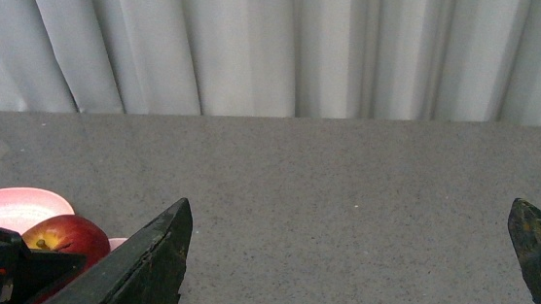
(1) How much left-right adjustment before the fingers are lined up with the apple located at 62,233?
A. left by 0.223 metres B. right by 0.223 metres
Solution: A
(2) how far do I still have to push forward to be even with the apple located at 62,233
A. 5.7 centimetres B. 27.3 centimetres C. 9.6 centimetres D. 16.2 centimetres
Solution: D
